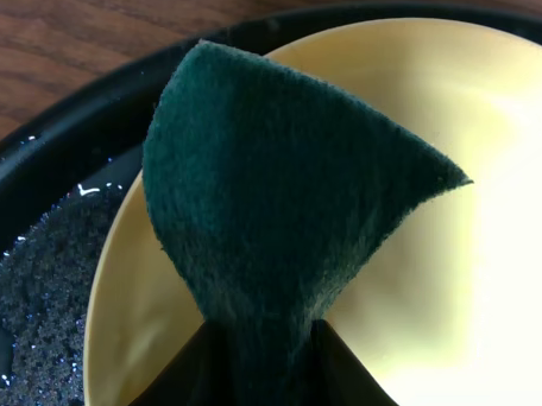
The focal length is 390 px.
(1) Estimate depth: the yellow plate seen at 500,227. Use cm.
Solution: 12.9cm
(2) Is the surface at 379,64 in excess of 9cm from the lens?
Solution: yes
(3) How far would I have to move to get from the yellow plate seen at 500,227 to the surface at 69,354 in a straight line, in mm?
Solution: 143mm
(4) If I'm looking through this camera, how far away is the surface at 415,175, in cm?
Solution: 8.0cm
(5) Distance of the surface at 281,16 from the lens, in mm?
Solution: 113mm
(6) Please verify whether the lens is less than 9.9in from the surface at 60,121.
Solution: yes
